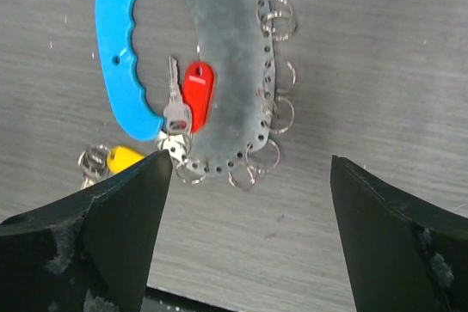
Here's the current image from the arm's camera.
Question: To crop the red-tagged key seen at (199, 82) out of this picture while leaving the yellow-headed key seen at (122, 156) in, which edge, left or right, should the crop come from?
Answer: Right.

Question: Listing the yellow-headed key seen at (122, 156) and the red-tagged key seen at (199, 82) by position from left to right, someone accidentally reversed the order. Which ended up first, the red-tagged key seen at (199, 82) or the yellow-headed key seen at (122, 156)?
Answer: The red-tagged key.

